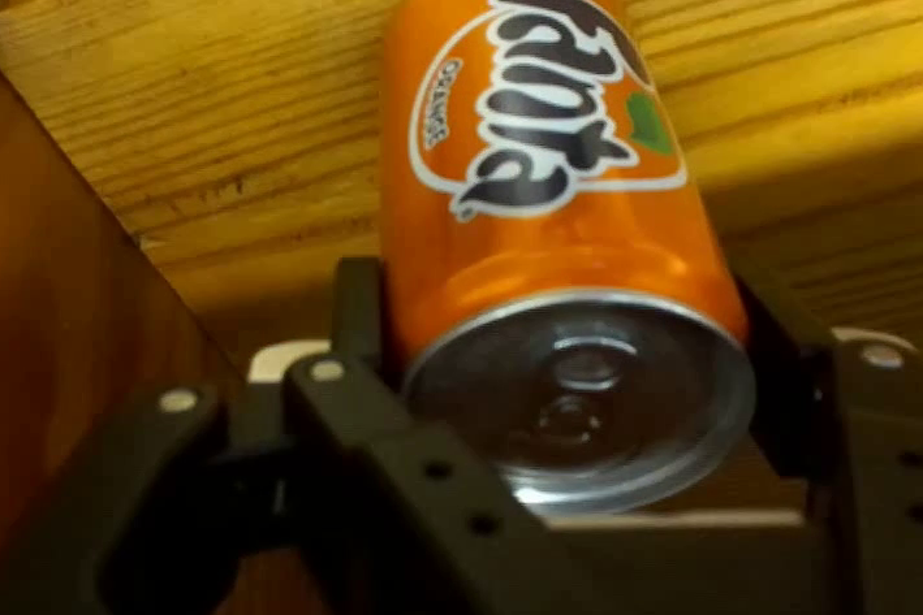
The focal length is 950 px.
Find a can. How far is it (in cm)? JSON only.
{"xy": [563, 295], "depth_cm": 13.3}
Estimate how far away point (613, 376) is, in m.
0.143
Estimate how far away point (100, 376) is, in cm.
22.2
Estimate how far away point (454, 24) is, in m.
0.186
